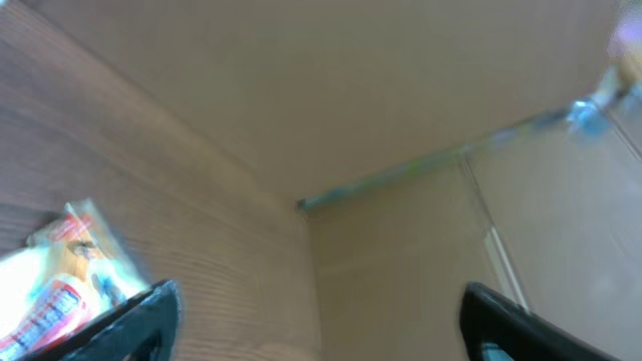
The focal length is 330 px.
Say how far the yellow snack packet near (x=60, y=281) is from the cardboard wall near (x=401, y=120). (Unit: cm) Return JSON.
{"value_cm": 61.2}
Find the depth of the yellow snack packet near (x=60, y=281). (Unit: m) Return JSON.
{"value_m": 0.299}
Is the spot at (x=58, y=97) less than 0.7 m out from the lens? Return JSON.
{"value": true}
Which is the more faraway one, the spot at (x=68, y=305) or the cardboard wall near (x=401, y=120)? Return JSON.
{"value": "cardboard wall near (x=401, y=120)"}
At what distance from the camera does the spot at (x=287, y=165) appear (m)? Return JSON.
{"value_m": 0.766}
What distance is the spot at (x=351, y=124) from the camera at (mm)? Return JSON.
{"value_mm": 682}
